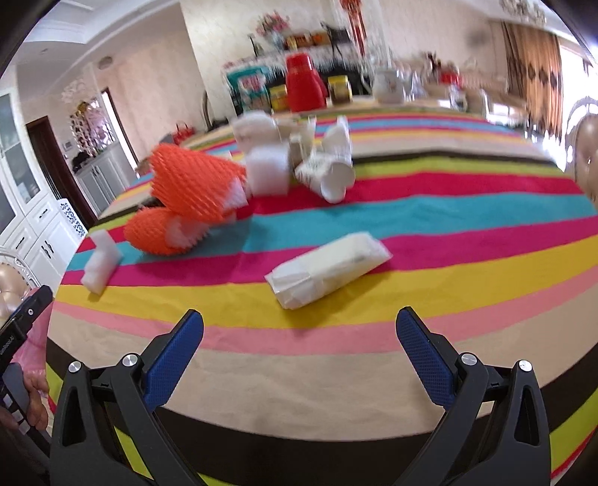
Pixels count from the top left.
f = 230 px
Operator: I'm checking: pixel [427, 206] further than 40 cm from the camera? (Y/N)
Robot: N
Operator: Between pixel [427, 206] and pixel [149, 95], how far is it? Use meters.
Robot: 4.416
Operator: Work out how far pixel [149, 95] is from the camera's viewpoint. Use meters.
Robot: 2.630
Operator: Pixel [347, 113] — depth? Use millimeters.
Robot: 597
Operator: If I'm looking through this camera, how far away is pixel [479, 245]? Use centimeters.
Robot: 17.2
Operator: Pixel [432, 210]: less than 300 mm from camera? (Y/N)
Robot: Y
